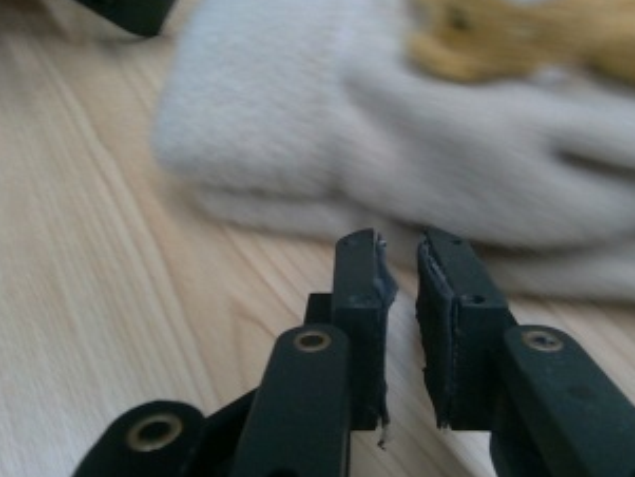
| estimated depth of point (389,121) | 9.3 centimeters |
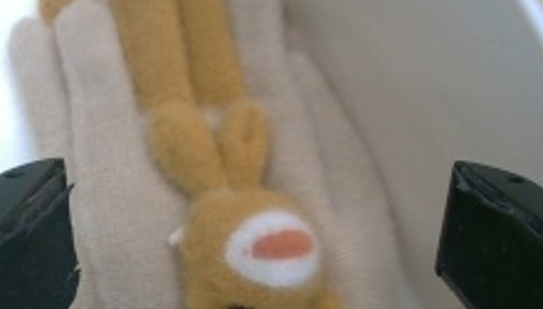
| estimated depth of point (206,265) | 12.1 centimeters |
